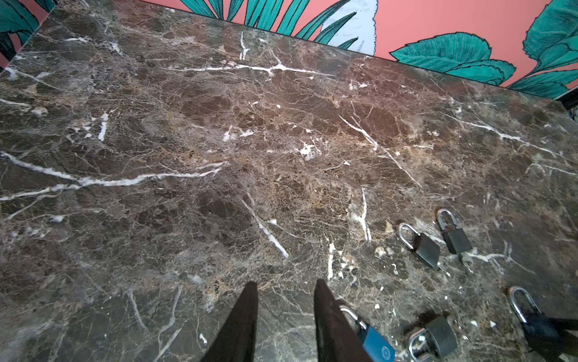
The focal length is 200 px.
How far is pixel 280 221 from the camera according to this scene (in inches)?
9.99

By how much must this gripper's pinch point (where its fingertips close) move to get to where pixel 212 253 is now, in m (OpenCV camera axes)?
(-0.076, 0.030, 0.130)

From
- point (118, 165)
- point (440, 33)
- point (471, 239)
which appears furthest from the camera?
point (440, 33)

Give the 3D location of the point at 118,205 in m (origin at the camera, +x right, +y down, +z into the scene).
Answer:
(-0.181, 0.032, 0.223)

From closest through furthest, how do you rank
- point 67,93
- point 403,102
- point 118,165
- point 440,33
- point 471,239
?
point 118,165 < point 67,93 < point 471,239 < point 403,102 < point 440,33

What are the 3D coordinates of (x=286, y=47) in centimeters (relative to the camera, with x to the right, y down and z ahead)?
(0.6, -22.6, 38.8)

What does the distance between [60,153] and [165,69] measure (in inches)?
6.55

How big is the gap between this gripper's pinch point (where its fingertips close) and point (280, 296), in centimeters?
14.6

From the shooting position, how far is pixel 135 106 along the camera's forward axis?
275 millimetres

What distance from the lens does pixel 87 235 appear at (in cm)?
20.6

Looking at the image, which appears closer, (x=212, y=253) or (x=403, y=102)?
(x=212, y=253)

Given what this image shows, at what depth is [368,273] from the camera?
0.820 feet

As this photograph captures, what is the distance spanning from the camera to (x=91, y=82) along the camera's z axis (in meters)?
0.275

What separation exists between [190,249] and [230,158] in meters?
0.114

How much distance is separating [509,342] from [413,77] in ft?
1.412

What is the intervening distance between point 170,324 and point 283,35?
0.460 m

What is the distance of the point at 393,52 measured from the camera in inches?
18.56

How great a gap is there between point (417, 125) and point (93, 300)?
0.506 meters

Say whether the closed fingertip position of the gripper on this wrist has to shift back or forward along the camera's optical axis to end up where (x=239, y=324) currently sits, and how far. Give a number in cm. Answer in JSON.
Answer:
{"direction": "back", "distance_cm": 2.6}

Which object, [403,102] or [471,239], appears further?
[403,102]

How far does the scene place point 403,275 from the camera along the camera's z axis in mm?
258

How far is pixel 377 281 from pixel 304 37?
452 millimetres

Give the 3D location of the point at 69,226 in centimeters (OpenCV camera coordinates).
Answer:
(-21.7, 5.0, 20.6)

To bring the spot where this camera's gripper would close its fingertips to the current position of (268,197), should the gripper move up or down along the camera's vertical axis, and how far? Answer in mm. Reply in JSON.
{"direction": "up", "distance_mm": 23}

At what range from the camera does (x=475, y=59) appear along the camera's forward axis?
0.482 m

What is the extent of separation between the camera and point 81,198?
21.8cm

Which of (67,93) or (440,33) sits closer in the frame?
(67,93)
